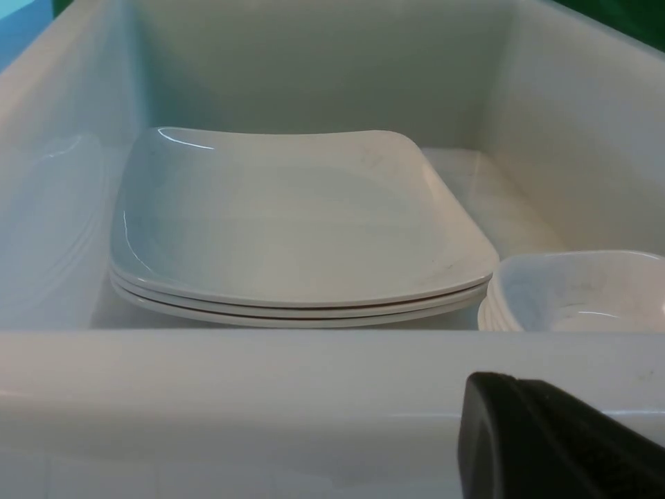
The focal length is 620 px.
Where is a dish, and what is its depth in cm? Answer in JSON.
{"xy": [596, 292], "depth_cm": 34.6}
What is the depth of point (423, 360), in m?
0.14
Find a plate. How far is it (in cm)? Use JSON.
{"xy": [283, 214], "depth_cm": 45.4}
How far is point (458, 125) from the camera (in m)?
0.60
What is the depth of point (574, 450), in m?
0.08
